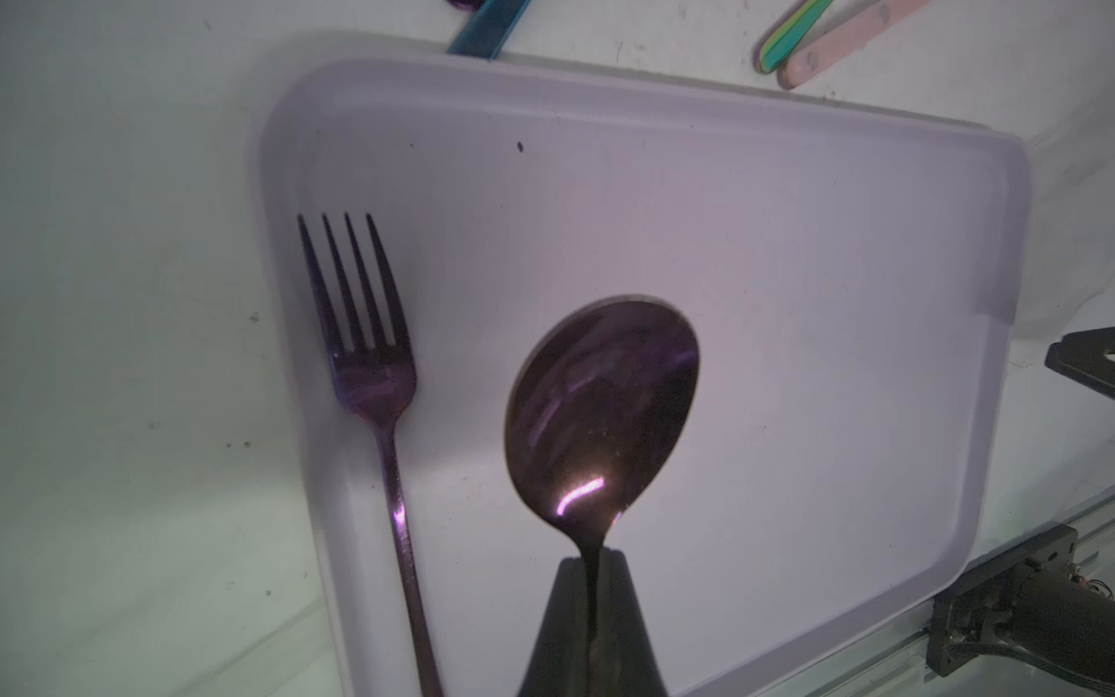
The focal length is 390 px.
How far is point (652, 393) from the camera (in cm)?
9.3
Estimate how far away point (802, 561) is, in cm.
22.9
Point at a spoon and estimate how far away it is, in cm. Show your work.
Position in the image: (613, 444)
Endpoints: (506, 419), (650, 481)
Size in the image = sqrt((650 - 506)^2 + (481 - 419)^2) = 157 px
Actual size ≈ 3.8 cm
Depth = focal length * actual size / size in the image = 390 * 3.8 / 157 = 9.4 cm
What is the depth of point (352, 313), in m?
0.122
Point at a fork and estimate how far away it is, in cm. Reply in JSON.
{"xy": [373, 371], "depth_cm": 12.4}
